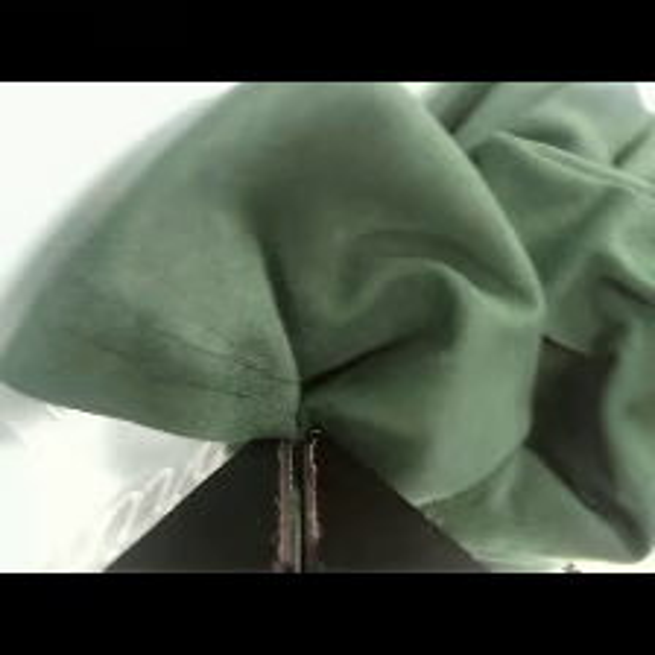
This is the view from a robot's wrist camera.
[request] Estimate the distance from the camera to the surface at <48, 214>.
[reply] 4.5 inches.
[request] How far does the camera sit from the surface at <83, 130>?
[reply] 4.4 inches.
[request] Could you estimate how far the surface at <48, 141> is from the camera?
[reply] 4.2 inches.
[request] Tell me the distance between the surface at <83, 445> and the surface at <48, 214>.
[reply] 2.2 inches.
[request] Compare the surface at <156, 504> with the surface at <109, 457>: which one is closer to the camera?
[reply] The surface at <109, 457>.
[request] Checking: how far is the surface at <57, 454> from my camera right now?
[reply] 5.7 inches.
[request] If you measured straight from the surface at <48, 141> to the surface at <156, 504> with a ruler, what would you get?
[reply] 4.1 inches.
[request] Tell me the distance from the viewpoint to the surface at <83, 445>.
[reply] 5.9 inches.
